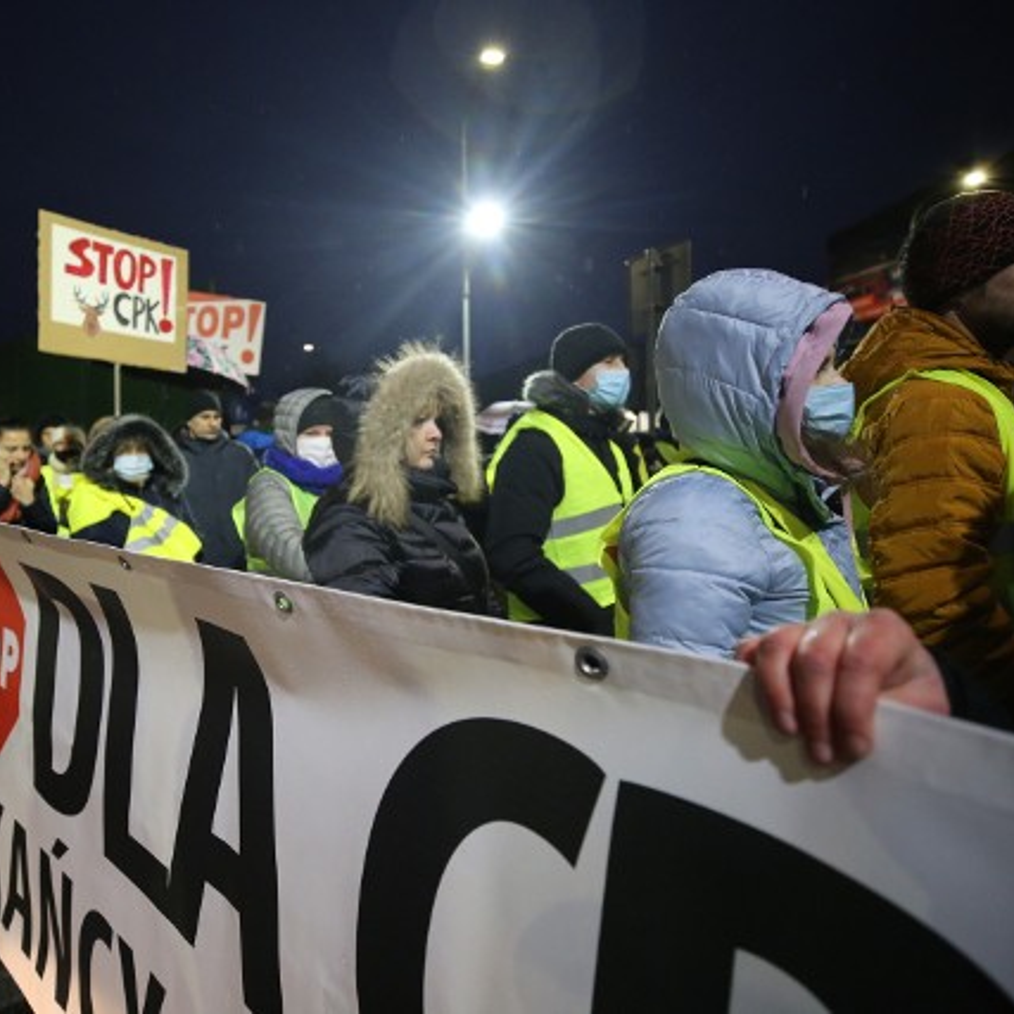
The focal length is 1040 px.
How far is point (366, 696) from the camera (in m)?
1.21
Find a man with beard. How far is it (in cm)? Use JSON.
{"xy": [962, 438], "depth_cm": 168.5}
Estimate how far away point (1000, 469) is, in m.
1.68
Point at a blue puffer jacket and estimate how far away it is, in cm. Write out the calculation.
Location: (732, 433)
Opposite edges: (704, 651), (746, 271)
Apparent size = √((746 − 704)² + (651 − 271)²) = 382 px
Physical size ≈ 56.9 cm
Distance from the camera = focal length × physical size ÷ apparent size = 1040 × 56.9 ÷ 382 = 154.9 cm
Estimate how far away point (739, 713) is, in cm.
92.2
